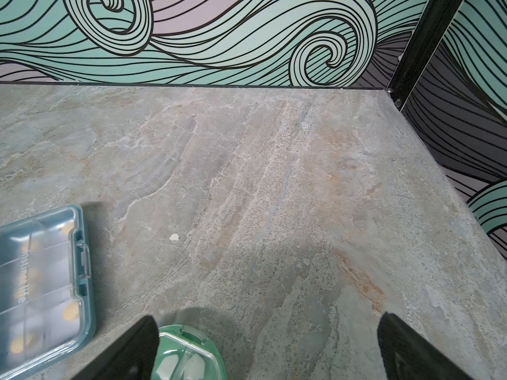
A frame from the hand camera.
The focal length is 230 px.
Distance of the light-blue pillbox at (29, 295) from the gripper fingertips? Use a full sentence.
The light-blue pillbox at (29, 295) lies roughly 19.4 cm from the fingertips.
how to center the jaws on the green pillbox at (190, 365)? left or right, up or down, how much
Use a full sentence.
For a straight-on approach to the green pillbox at (190, 365), shift the end effector 4.7 cm to the left and 6.5 cm down.
What distance is the green pillbox at (190, 365) from the camera at? Use a full sentence.
The camera is separated from the green pillbox at (190, 365) by 14.3 cm.
